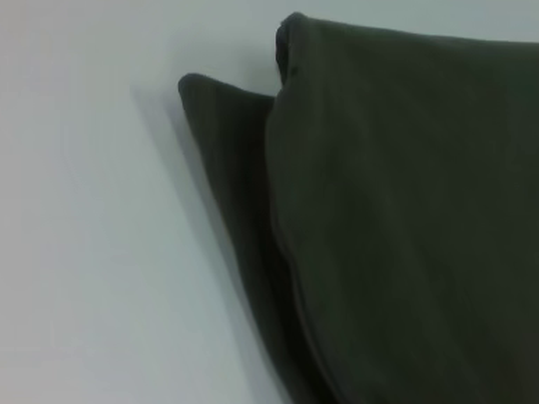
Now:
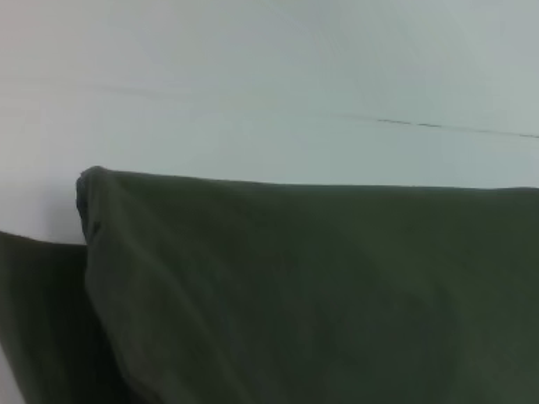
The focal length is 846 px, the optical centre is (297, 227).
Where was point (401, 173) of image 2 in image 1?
out of view
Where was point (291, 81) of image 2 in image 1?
out of view
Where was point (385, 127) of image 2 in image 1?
out of view
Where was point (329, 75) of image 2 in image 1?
out of view
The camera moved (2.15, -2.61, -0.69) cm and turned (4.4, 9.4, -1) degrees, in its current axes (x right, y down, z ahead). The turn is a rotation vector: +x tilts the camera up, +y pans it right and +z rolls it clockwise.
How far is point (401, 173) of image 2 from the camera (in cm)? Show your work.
In image 1: out of view, so can't triangulate
Estimated depth ≈ 43.3 cm
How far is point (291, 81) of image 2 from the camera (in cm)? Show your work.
In image 1: out of view, so can't triangulate
Estimated depth ≈ 45.1 cm
